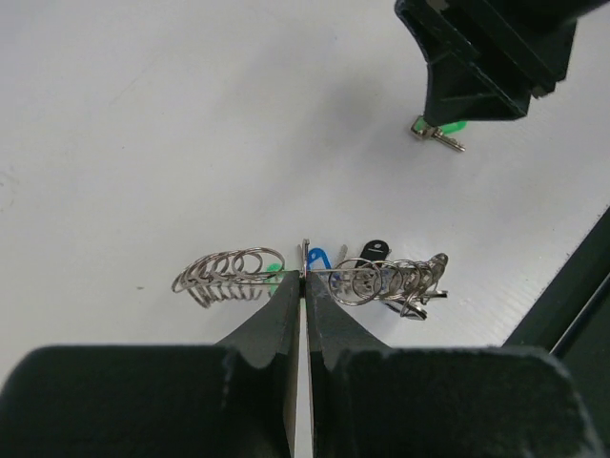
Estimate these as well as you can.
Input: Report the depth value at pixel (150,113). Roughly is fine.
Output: 39 cm
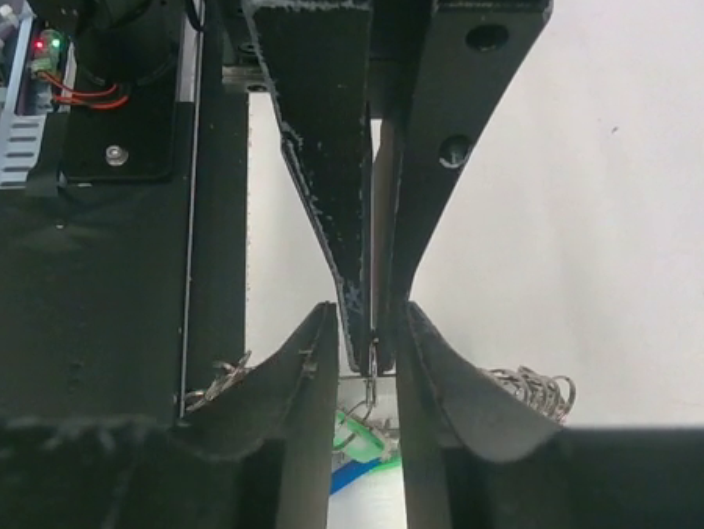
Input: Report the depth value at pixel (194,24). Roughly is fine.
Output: 45 cm
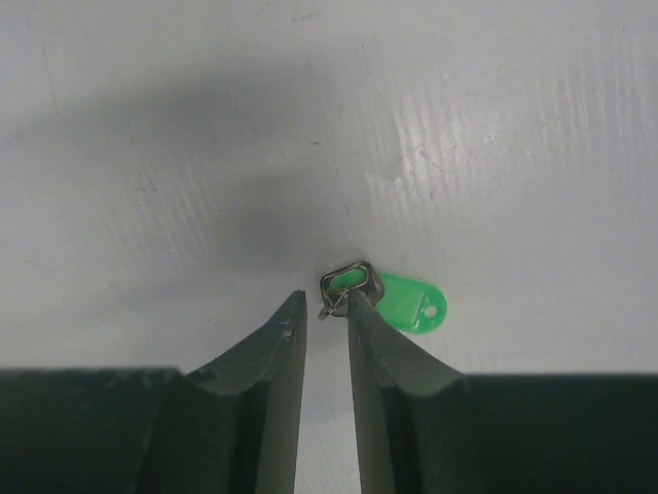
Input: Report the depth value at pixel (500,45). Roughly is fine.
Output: 15 cm
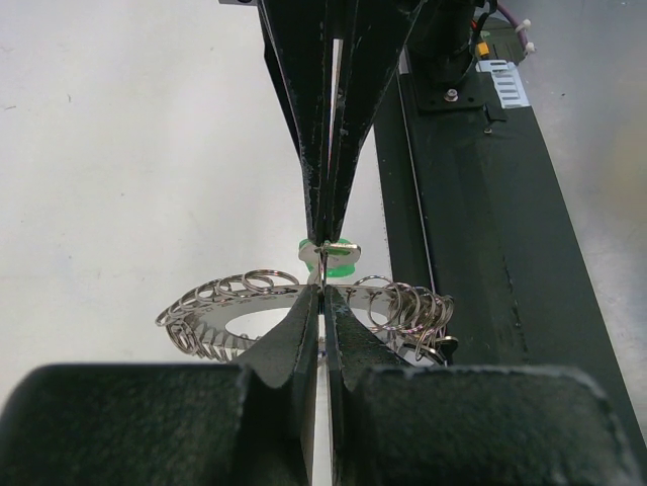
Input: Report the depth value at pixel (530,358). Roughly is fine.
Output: 31 cm
